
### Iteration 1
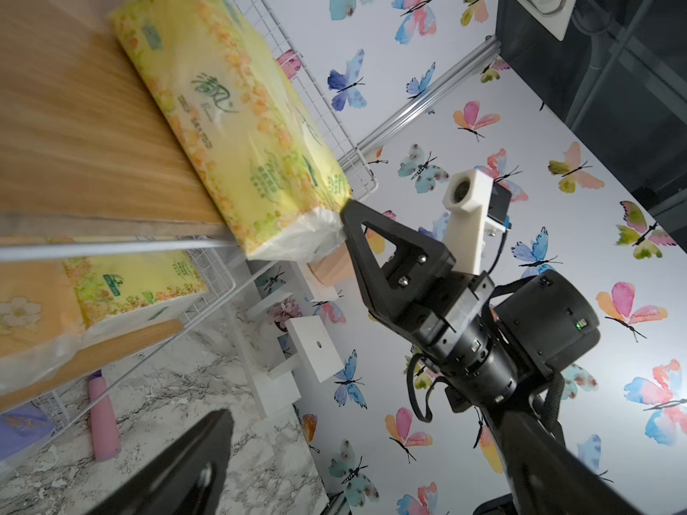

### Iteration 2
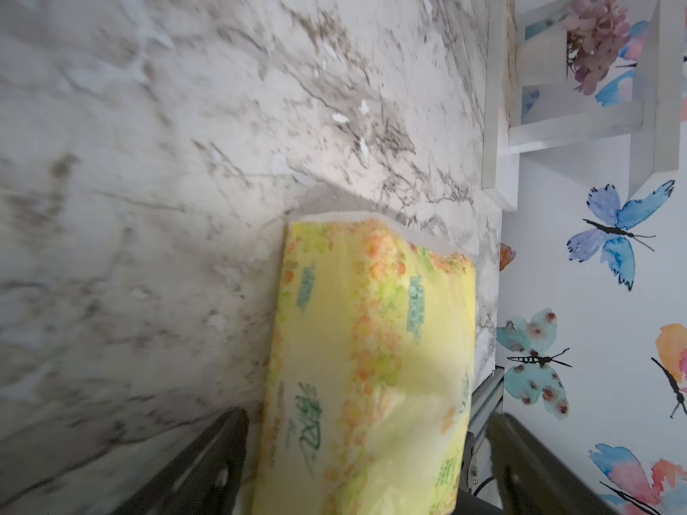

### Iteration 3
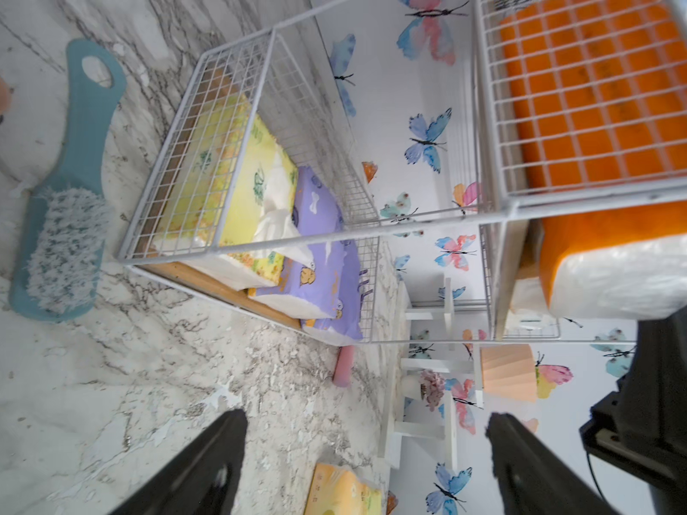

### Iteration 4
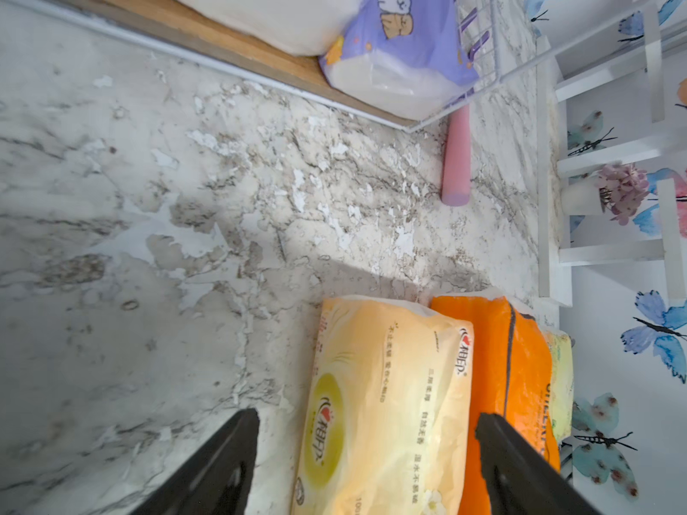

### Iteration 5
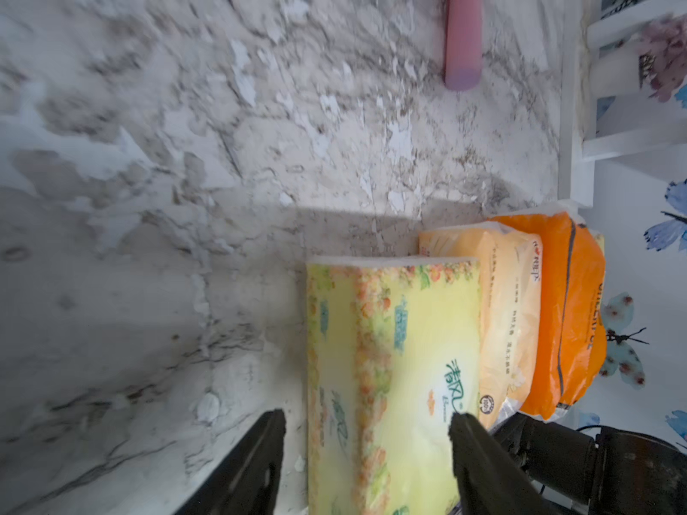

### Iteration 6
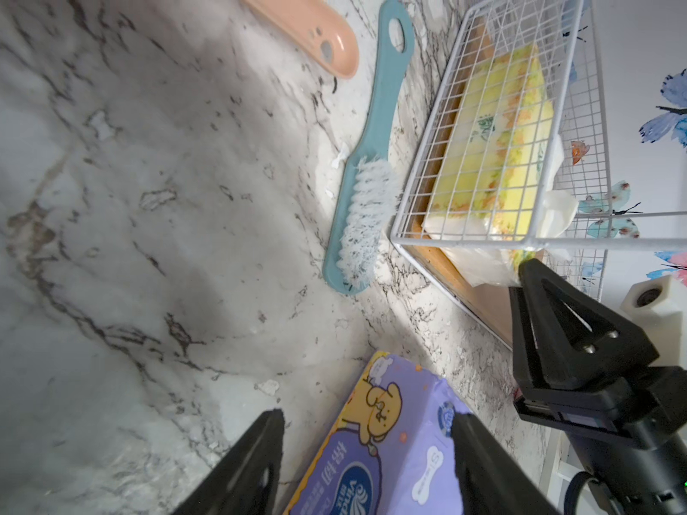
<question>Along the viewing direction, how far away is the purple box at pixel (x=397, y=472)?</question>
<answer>approximately 115 millimetres</answer>
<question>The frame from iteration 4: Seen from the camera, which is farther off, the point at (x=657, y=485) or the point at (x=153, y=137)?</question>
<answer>the point at (x=657, y=485)</answer>
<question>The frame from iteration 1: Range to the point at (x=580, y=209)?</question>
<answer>approximately 640 millimetres</answer>
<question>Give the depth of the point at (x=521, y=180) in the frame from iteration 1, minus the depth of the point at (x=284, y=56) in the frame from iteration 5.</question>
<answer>568 millimetres</answer>
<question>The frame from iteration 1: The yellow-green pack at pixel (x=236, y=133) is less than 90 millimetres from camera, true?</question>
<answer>no</answer>
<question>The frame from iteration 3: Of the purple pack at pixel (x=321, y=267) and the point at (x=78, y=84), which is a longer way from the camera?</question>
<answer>the purple pack at pixel (x=321, y=267)</answer>
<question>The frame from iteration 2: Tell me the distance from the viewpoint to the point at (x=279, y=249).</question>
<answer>approximately 115 millimetres</answer>
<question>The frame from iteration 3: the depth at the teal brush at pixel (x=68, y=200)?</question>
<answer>approximately 175 millimetres</answer>
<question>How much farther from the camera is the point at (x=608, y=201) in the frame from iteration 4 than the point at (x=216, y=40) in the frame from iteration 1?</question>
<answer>333 millimetres</answer>
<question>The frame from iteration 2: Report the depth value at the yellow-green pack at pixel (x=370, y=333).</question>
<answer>approximately 82 millimetres</answer>
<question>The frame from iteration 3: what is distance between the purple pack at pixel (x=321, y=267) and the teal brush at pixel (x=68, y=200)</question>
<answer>approximately 190 millimetres</answer>
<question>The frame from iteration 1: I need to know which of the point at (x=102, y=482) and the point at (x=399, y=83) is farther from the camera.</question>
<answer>the point at (x=399, y=83)</answer>
